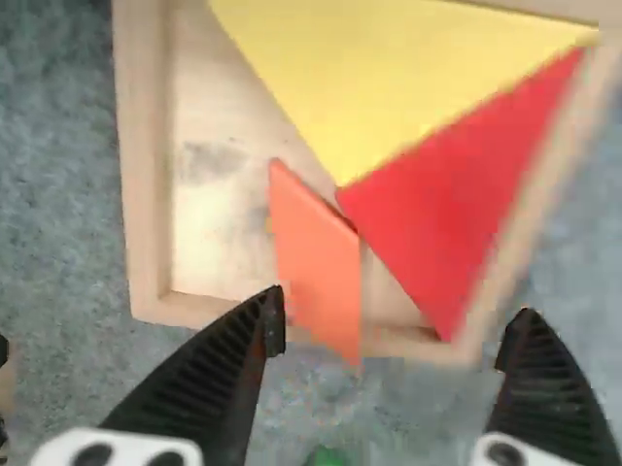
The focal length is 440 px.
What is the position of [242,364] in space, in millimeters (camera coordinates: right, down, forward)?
(-14, 30, 97)

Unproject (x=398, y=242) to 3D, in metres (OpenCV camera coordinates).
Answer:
(0.031, 0.005, 0.148)

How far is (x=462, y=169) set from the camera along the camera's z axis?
0.445ft

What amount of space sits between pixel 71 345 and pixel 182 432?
124 millimetres

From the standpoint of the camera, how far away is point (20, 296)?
16.7cm

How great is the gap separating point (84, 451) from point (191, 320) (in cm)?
9.2

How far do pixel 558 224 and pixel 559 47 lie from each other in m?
0.059

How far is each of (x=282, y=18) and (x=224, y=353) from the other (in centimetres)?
8.5

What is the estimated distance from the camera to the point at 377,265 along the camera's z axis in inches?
6.21

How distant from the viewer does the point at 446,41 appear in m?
0.118

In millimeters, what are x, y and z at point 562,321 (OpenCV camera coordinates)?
(98, 36, 169)

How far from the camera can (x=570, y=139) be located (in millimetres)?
136

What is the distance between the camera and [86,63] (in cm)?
12.5

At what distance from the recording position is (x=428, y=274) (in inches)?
6.06

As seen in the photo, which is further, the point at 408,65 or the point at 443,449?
the point at 443,449

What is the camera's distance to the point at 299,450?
0.690 ft

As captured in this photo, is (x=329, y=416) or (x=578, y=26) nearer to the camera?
(x=578, y=26)

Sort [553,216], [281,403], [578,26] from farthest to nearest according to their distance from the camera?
[281,403] > [553,216] > [578,26]

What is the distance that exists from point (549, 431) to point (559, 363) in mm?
20

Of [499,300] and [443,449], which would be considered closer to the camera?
[499,300]

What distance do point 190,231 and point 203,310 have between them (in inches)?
1.22

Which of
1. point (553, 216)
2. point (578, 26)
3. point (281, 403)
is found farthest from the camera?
point (281, 403)

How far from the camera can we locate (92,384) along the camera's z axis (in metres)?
0.190
